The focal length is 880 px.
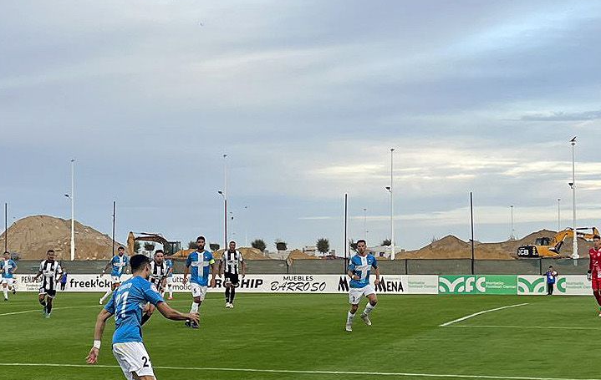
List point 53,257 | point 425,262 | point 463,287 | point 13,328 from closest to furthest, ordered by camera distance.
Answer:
point 13,328 → point 53,257 → point 463,287 → point 425,262

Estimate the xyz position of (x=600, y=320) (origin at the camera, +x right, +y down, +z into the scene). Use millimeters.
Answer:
(8874, 3861, 25880)

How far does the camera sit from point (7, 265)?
3954cm

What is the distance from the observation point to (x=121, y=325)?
905 centimetres

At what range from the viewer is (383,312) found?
3000 cm

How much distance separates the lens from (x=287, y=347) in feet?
60.0

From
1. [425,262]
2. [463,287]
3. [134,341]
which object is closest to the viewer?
[134,341]

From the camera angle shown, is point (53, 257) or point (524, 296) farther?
point (524, 296)

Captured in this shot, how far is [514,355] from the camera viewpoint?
16673mm

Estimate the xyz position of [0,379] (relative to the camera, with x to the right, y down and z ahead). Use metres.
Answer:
(-4.66, 2.95, 13.62)

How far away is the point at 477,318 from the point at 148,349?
12062 millimetres

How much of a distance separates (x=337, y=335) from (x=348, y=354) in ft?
14.1

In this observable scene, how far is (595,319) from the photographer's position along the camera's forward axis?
26.3m

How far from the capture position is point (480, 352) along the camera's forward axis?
56.1 ft

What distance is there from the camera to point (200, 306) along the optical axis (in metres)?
32.2

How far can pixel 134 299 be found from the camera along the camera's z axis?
917 cm

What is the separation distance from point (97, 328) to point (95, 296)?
3582 centimetres

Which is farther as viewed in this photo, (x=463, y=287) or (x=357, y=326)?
(x=463, y=287)

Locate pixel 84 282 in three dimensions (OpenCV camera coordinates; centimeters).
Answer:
(-1410, 606, 5733)

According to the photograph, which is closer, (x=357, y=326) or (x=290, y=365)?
(x=290, y=365)

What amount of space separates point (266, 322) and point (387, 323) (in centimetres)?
352

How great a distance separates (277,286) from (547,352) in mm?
36674

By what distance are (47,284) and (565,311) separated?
1765cm
